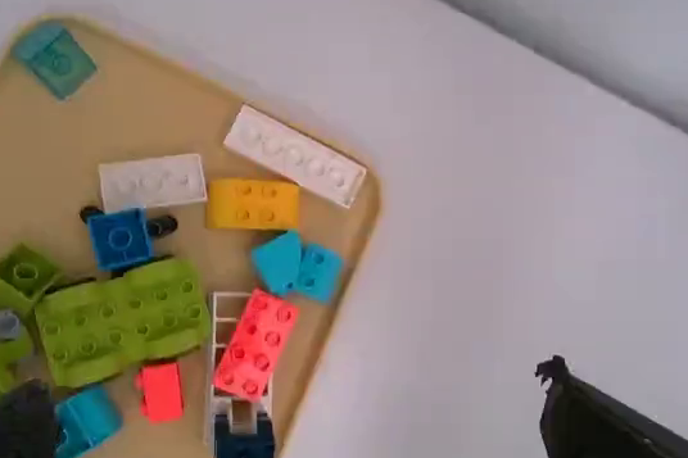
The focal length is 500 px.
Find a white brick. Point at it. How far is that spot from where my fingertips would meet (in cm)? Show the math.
Where the fingertips would meet: at (301, 404), depth ≈ 9.5 cm
White brick: at (297, 155), depth ≈ 34.1 cm
Ahead = object depth - fingertip depth = 34.1 - 9.5 = 24.6 cm
Right of the fingertips ≈ -0.2 cm
Down from the fingertips ≈ -8.0 cm
Total distance = √(ahead² + right² + down²) = √(24.6² + (-0.2)² + (-8.0)²) = 25.9 cm
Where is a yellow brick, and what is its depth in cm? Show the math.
Pixel: (252, 204)
Edge pixels: (207, 202), (298, 206)
Size in the image = √((298 - 207)² + (206 - 202)²) = 91 px
True size ≈ 6.0 cm
Depth = focal length · true size / size in the image = 500 · 6.0 / 91 = 33.0 cm
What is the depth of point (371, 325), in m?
0.354
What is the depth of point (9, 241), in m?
0.311
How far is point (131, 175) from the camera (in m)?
0.317
